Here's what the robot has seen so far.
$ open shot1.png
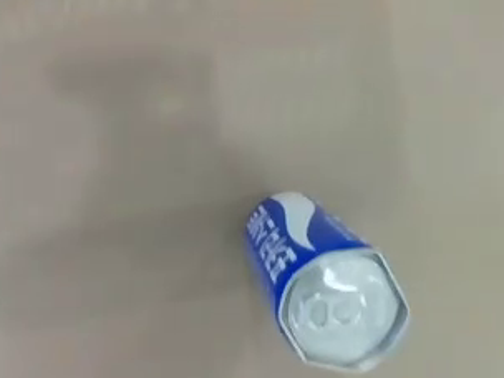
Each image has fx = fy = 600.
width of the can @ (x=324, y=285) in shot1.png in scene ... 5 cm
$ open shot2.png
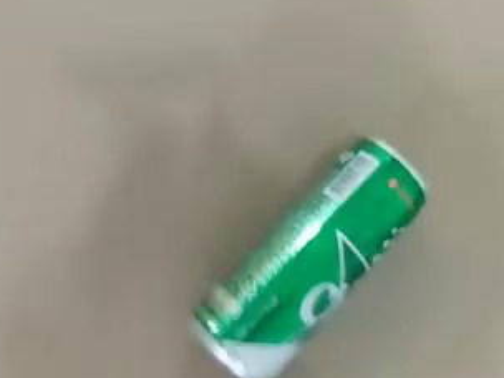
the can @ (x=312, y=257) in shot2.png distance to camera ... 29 cm
